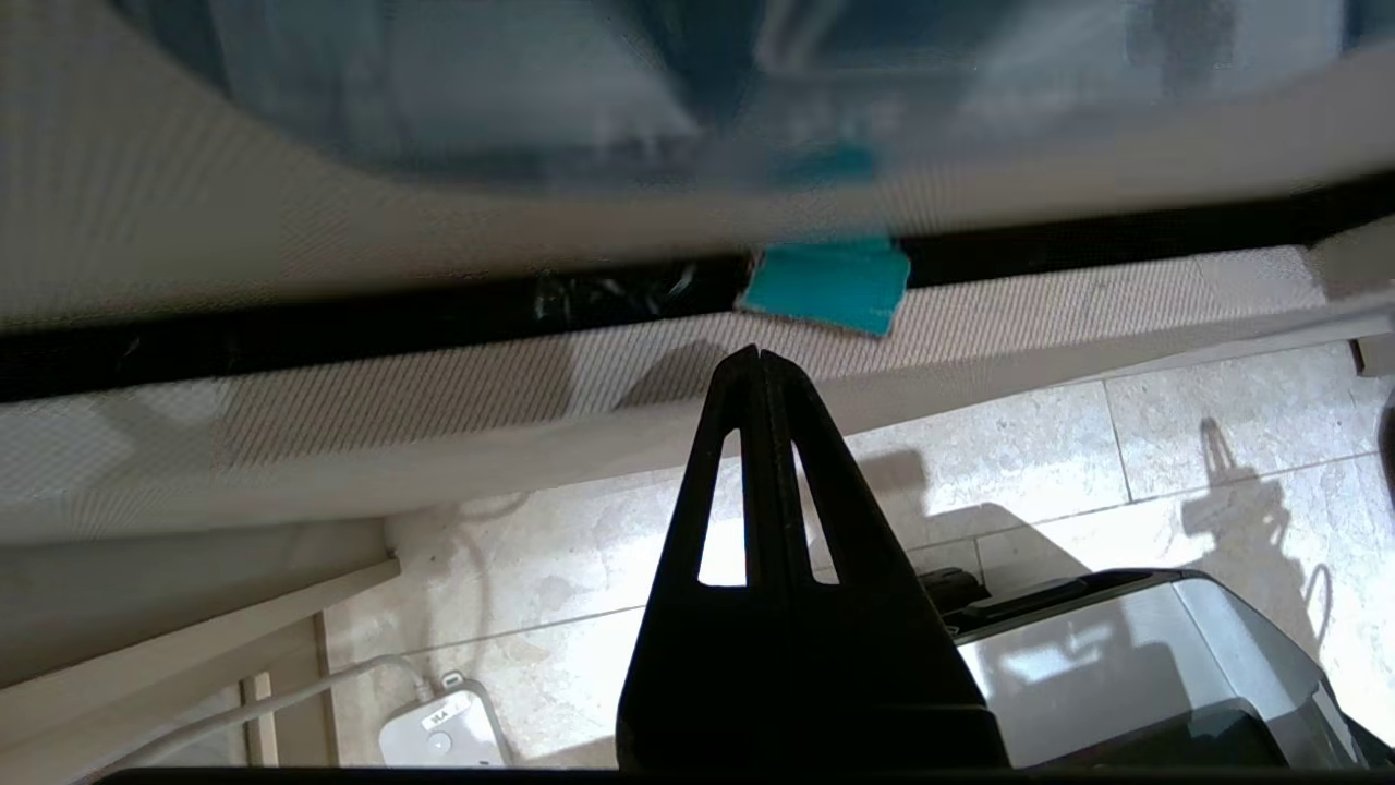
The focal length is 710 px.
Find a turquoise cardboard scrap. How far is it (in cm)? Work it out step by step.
Pixel: (831, 281)
Edge pixels: (760, 263), (904, 290)
Size in the image = sqrt((904 - 760)**2 + (290 - 263)**2) = 147 px
Real size ~ 2.7 cm
Depth = focal length * real size / size in the image = 710 * 2.7 / 147 = 13.0 cm
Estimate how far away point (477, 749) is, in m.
0.662
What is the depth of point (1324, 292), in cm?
16.1
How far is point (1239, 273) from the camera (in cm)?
15.9
